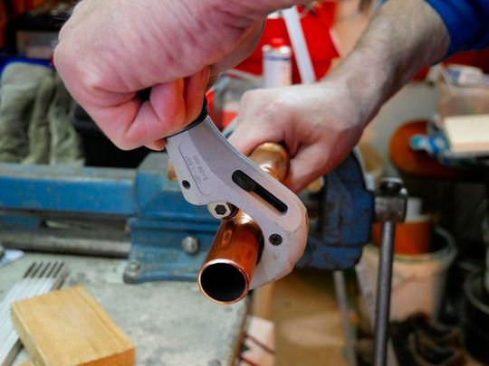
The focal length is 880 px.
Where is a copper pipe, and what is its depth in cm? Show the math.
Location: (239, 240)
Edges: (215, 300), (277, 145)
Apparent size = sqrt((277 - 215)^2 + (300 - 145)^2) = 167 px
Real size: about 10.2 cm
Depth = focal length * real size / apparent size = 880 * 10.2 / 167 = 53.7 cm
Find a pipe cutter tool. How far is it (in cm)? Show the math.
Location: (239, 191)
Edges: (181, 131), (299, 258)
Apparent size = sqrt((299 - 181)^2 + (258 - 131)^2) = 173 px
Real size: about 10.8 cm
Depth = focal length * real size / apparent size = 880 * 10.8 / 173 = 54.9 cm
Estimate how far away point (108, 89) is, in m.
0.473
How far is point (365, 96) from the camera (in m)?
0.762
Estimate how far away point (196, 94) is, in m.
0.495
